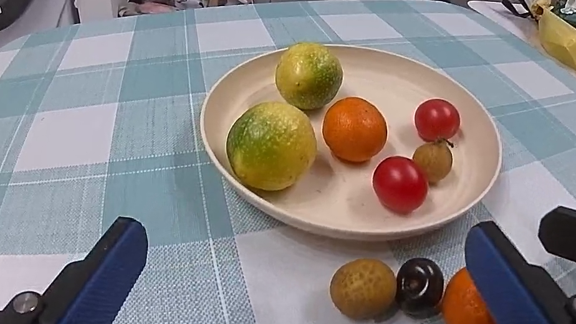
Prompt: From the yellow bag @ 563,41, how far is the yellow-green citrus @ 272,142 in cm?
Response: 66.7cm

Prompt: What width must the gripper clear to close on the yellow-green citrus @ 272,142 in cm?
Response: 4.8cm

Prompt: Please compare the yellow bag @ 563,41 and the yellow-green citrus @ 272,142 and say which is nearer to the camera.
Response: The yellow-green citrus

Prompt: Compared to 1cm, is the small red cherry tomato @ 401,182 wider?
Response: Yes

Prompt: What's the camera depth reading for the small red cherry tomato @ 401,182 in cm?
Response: 19.4cm

